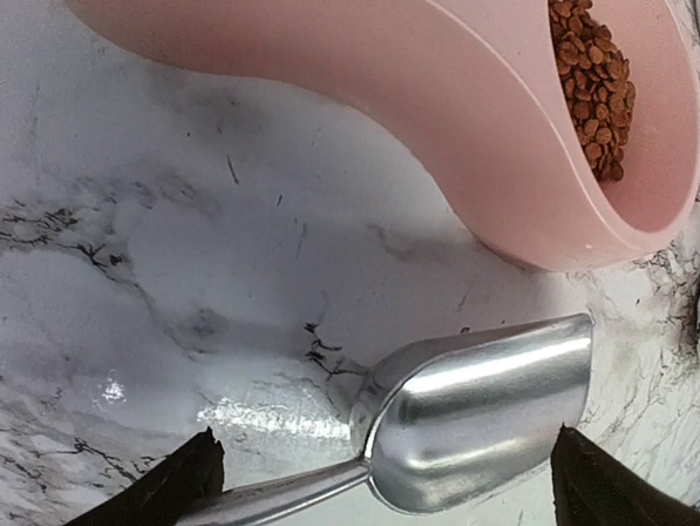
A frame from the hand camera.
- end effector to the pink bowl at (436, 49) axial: 4 cm.
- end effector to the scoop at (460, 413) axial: 2 cm.
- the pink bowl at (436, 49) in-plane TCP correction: Right 1 cm and up 10 cm.
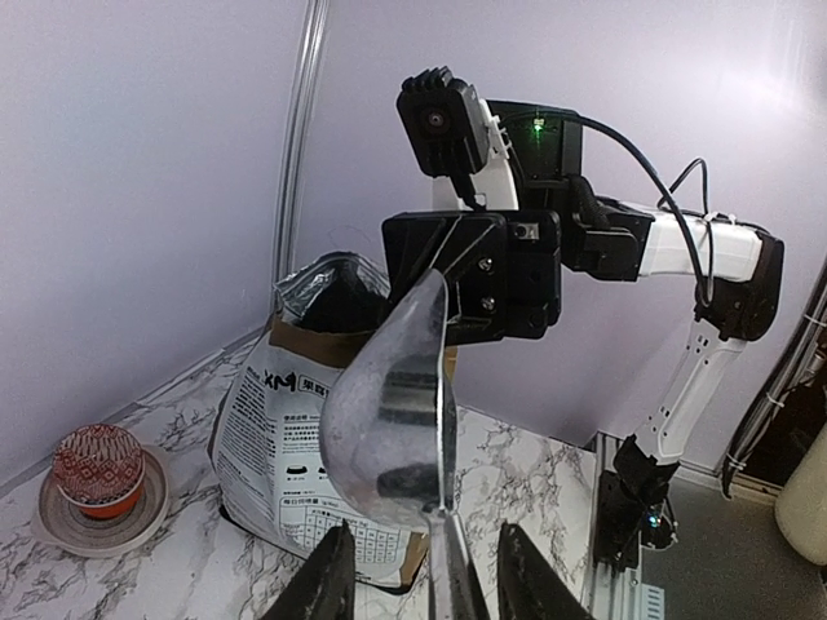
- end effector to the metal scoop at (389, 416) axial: 2 cm.
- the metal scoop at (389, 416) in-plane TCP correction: Left 1 cm and up 2 cm.
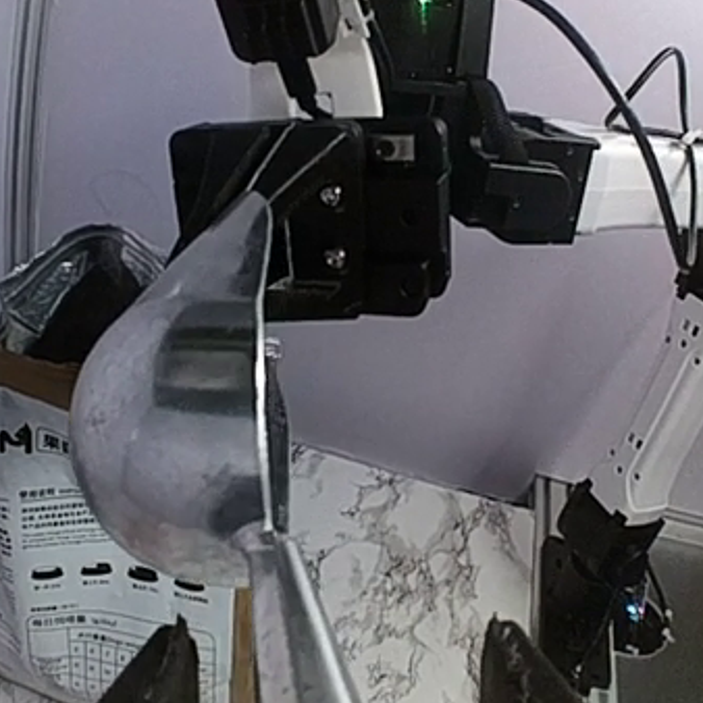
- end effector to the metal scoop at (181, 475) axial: 2 cm.
